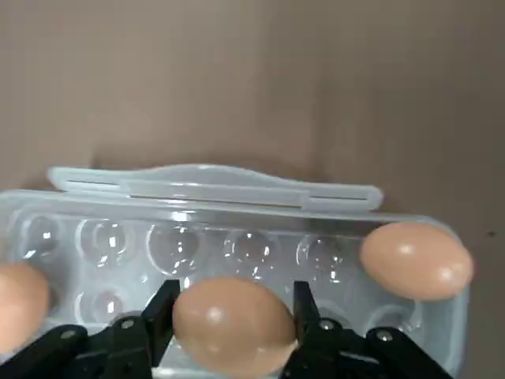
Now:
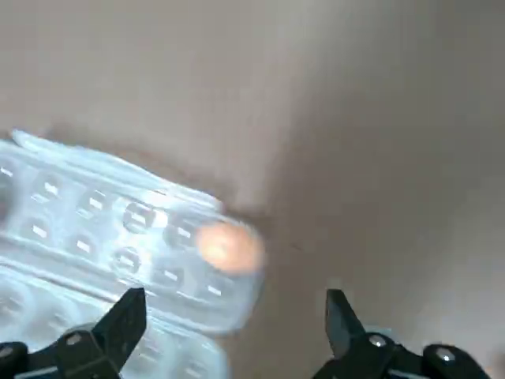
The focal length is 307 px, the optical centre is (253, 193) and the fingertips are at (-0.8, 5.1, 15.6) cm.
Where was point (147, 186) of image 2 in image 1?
[260, 201]
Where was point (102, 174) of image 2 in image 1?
[185, 199]
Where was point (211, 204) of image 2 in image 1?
[368, 201]
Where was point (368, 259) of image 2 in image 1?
out of view
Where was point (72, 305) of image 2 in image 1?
out of view
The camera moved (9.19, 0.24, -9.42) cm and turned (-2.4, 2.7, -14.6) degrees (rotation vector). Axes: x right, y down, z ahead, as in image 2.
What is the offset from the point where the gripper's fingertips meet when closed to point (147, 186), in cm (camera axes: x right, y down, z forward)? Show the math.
Match in image 1: (260, 201)
Lens distortion: small
Corrected for the turn = (260, 201) rotated by (2.4, -2.7, 14.6) degrees = (245, 188)
Disparity in x = 245 - 147 = 98 px
Pixels from centre = 245 - 253 = -8 px
Depth = (focal length * move right - pixels from centre * move ahead) / disparity = (307 * 9.19 - (-8) * (-9.42)) / 98 = (2821.33 - 75.36) / 98 = 2745.97 / 98 = 28.0 cm
Right of the camera = (x - centre x) * depth / focal length = (147 - 253) * 28.0 / 307 = -9.7 cm
Down from the camera = (y - centre y) * depth / focal length = (186 - 193) * 28.0 / 307 = -0.6 cm
From the fingertips = (right, down, depth) - fingertips = (-9.7, -0.6, 28.0) - (-0.8, 5.1, 15.6) = (-8.9, -5.7, 12.4) cm
Between the fingers? no
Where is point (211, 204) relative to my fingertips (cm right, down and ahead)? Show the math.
Match in image 1: (368, 201)
Lens distortion: small
Corrected for the turn = (368, 201) rotated by (2.4, -2.7, 14.6) degrees = (348, 215)
Disparity in x = 348 - 211 = 137 px
Pixels from centre = 348 - 253 = 95 px
Depth = (focal length * move right - pixels from centre * move ahead) / disparity = (307 * 9.19 - 95 * (-9.42)) / 137 = (2821.33 - (-894.9)) / 137 = 3716.23 / 137 = 27.1 cm
Right of the camera = (x - centre x) * depth / focal length = (211 - 253) * 27.1 / 307 = -3.7 cm
Down from the camera = (y - centre y) * depth / focal length = (204 - 193) * 27.1 / 307 = 1.0 cm
From the fingertips = (right, down, depth) - fingertips = (-3.7, 1.0, 27.1) - (-0.8, 5.1, 15.6) = (-2.9, -4.1, 11.5) cm
Between the fingers? no
